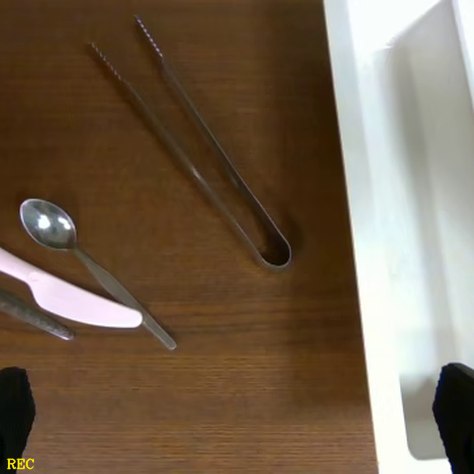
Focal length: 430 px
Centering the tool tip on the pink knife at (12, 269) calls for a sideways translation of 0.15 m left.
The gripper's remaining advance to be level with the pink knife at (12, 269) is 0.18 m.
